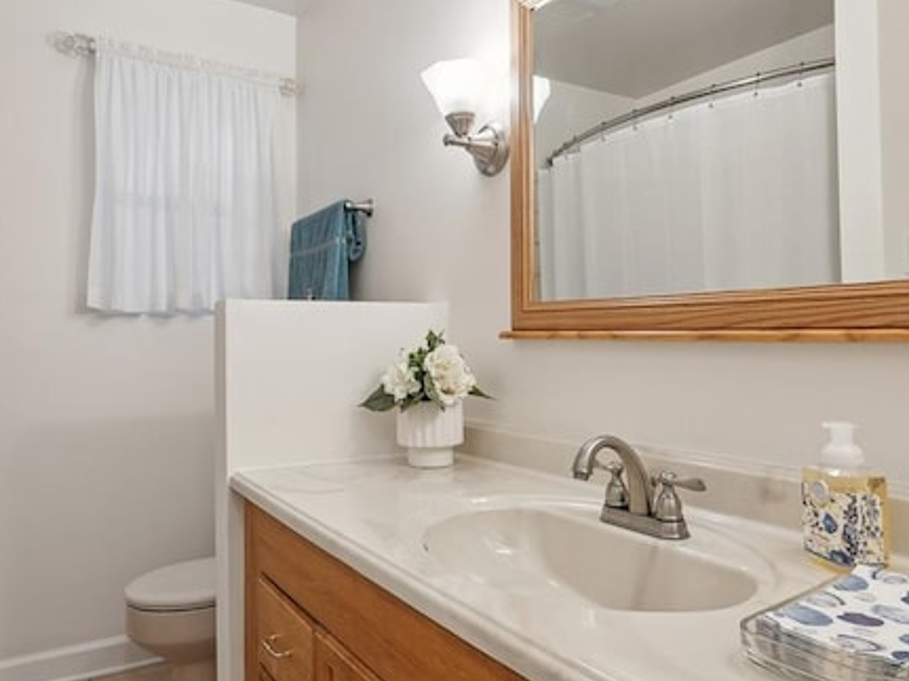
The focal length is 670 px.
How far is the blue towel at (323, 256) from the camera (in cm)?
218.6
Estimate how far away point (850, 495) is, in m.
0.805
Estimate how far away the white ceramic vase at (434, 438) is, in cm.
146.9
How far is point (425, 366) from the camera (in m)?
1.448
